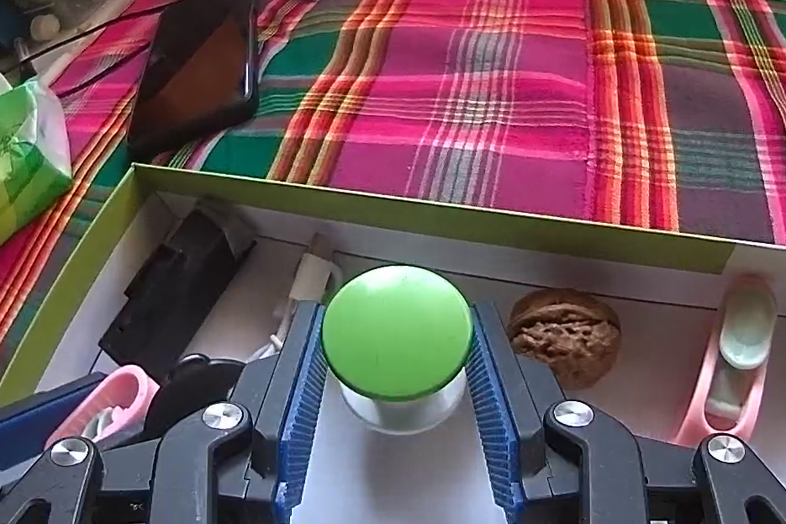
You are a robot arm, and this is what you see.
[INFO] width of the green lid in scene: 3.3 centimetres.
